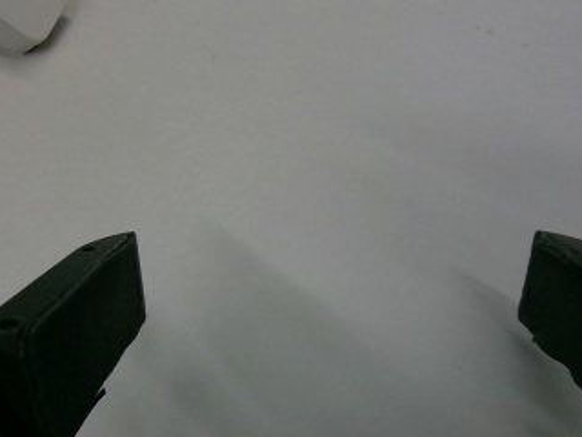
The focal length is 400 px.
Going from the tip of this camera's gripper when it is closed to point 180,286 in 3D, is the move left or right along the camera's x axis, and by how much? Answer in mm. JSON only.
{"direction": "left", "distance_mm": 43}

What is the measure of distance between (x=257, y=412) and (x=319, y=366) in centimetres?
1.9

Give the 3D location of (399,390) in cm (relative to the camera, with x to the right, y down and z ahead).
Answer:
(2.7, 4.3, 9.8)

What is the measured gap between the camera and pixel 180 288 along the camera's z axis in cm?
11.8

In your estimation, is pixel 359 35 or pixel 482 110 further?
pixel 359 35

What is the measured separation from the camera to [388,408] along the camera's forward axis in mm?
96

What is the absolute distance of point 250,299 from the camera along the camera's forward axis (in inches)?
4.49

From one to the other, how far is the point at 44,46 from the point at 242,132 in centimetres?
12.4

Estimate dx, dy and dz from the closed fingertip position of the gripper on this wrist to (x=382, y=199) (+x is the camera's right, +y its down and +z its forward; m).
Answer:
(0.020, -0.013, 0.014)

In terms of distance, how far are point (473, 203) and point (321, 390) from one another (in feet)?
0.238

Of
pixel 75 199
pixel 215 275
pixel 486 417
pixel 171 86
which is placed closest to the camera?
pixel 486 417

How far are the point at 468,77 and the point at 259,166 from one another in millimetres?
88

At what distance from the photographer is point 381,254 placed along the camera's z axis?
117 millimetres

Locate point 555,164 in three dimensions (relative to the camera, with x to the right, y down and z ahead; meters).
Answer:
(0.085, -0.017, 0.126)

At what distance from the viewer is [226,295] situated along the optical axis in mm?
115

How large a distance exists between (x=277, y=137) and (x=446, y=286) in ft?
0.252

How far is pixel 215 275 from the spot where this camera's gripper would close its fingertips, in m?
0.035

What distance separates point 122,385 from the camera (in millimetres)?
106

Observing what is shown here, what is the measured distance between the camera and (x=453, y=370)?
9.9cm

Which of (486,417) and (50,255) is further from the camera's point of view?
(50,255)

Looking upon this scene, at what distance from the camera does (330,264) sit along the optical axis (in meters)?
0.117

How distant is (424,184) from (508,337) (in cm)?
5.1

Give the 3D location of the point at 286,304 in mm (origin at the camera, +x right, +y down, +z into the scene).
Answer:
(-1, 24, 112)

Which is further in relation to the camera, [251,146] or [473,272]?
[251,146]

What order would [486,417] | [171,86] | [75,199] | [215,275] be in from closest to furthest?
1. [486,417]
2. [215,275]
3. [75,199]
4. [171,86]

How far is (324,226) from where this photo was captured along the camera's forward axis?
124mm

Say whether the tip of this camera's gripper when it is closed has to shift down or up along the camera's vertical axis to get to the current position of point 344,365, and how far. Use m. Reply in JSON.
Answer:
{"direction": "down", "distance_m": 0.032}
